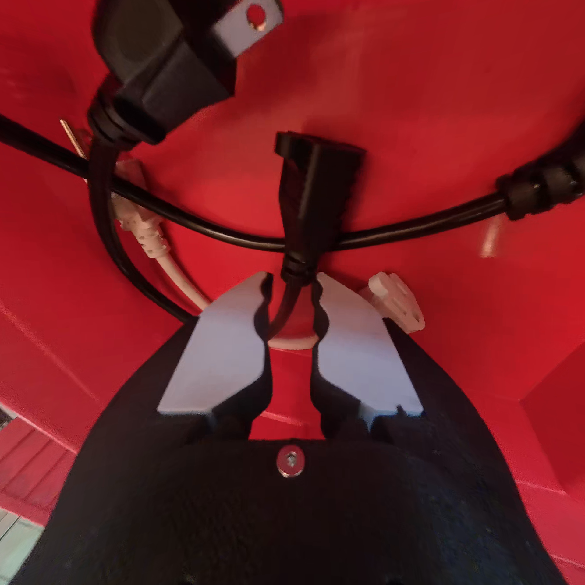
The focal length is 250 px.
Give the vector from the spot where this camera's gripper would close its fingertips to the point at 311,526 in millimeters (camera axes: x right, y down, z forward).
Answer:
(4, 49, -103)

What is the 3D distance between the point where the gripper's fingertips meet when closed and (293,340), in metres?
0.052

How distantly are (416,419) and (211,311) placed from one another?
0.250 ft

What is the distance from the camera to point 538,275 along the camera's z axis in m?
0.111

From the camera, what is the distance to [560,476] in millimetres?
129

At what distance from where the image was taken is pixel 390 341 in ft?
0.276

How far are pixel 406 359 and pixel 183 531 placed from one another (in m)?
0.068

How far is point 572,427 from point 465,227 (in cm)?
12.0

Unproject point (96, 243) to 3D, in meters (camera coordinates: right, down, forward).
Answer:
(-0.115, -0.029, 0.144)

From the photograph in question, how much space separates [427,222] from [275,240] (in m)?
0.071

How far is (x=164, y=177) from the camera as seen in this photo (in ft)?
0.439

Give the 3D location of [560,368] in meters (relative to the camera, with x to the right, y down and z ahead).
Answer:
(0.148, 0.042, 0.136)

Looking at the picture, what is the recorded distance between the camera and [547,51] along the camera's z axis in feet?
0.237

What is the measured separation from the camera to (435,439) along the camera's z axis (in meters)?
0.057

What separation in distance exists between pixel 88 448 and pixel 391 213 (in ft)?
0.424

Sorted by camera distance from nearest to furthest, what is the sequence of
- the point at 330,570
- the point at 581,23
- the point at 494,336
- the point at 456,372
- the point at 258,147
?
1. the point at 330,570
2. the point at 581,23
3. the point at 258,147
4. the point at 494,336
5. the point at 456,372

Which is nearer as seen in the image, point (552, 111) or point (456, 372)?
point (552, 111)

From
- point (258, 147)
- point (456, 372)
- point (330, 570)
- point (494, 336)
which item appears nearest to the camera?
point (330, 570)

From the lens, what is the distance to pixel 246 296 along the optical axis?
106mm

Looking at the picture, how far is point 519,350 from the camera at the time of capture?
0.452 ft

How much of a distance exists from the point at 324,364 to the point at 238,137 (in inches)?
4.11

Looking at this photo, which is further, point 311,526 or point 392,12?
point 392,12

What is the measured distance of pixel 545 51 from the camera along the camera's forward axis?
0.072 m

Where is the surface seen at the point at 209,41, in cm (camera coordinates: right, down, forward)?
(-1.7, -5.1, 5.0)

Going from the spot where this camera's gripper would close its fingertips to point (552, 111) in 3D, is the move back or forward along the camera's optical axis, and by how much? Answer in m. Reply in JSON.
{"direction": "back", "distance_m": 0.065}

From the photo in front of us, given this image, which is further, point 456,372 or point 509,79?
point 456,372

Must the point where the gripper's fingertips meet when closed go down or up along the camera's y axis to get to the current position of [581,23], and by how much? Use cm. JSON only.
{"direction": "up", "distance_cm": 6.5}
